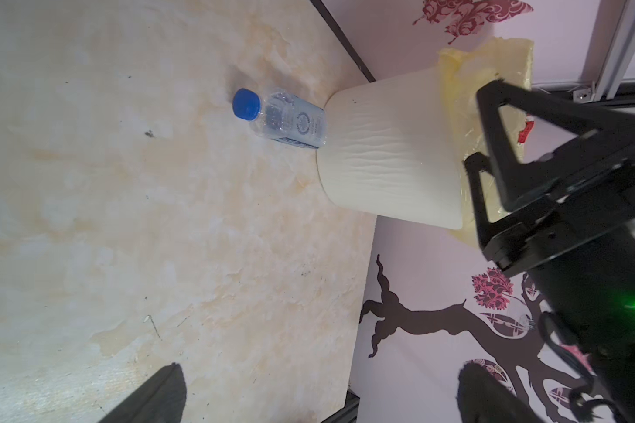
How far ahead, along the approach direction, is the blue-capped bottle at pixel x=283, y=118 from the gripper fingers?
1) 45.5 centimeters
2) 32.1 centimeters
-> 2
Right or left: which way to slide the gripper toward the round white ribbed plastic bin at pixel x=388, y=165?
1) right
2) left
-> 1
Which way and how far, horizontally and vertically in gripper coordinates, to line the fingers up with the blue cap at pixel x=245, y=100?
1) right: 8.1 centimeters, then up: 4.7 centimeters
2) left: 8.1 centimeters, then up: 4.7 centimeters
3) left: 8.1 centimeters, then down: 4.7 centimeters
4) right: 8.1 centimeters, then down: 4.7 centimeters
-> 2
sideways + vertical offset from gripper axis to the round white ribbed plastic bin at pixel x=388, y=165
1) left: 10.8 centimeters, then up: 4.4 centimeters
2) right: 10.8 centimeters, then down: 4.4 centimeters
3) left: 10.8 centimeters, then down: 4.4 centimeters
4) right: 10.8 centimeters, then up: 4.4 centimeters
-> 2
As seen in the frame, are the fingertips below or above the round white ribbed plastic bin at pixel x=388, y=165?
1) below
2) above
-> 1
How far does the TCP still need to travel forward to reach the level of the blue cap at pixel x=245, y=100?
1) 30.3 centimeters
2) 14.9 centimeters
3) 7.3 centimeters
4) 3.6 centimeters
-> 1
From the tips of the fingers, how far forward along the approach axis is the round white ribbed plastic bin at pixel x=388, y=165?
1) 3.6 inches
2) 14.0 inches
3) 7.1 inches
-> 2
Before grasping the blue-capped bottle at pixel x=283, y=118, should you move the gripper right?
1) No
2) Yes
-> 1
